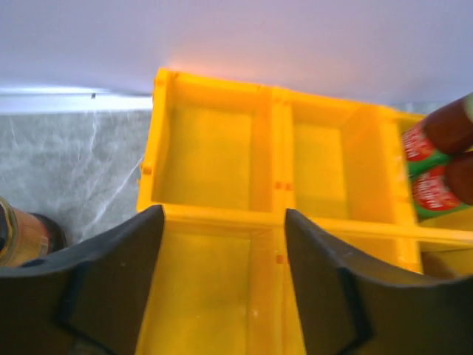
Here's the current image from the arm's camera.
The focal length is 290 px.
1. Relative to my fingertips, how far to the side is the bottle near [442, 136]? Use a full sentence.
The side offset from the fingertips to the bottle near [442, 136] works out to 20.7 cm to the right.
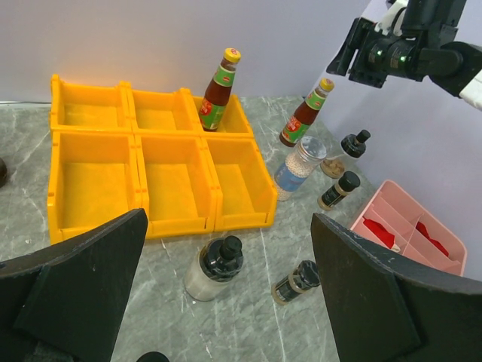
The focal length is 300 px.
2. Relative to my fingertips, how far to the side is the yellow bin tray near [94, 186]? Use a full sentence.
The side offset from the fingertips to the yellow bin tray near [94, 186] works out to 24.7 cm to the left.
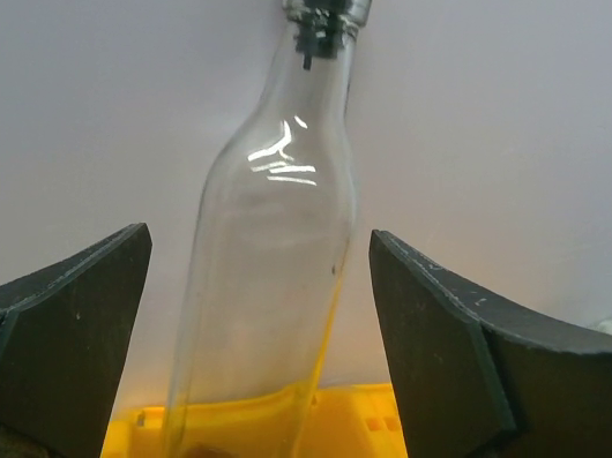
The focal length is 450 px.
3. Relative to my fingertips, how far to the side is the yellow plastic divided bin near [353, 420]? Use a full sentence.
The side offset from the fingertips to the yellow plastic divided bin works out to 4.2 cm to the right.
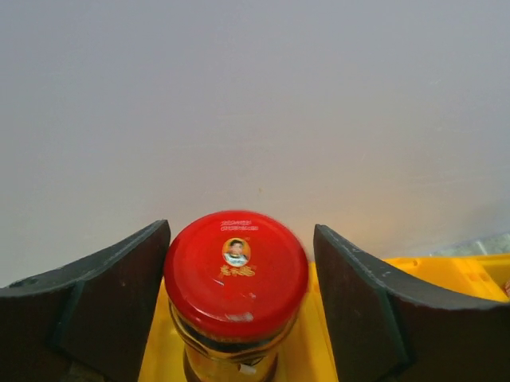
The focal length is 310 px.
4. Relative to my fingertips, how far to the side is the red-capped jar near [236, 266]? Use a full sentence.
The side offset from the fingertips to the red-capped jar near [236, 266] works out to 0.1 cm to the left.
